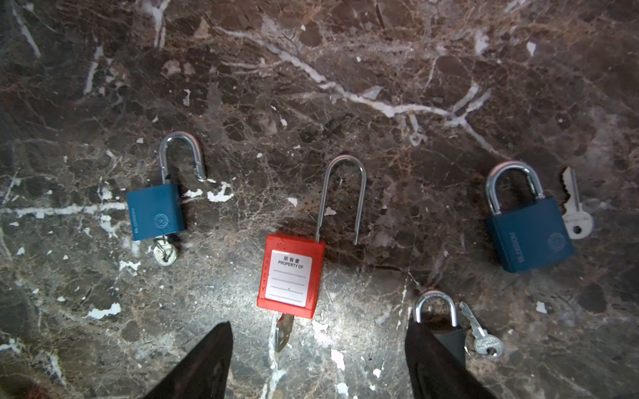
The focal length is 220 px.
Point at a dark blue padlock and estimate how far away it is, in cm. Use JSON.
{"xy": [531, 234], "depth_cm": 13.3}
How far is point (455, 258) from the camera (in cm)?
15.2
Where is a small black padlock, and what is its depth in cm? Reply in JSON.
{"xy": [453, 342], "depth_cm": 14.1}
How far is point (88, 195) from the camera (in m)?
0.185
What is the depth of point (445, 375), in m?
0.063
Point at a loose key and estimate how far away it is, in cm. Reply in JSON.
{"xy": [576, 210], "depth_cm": 14.2}
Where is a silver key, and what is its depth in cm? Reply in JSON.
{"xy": [165, 253], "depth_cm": 17.0}
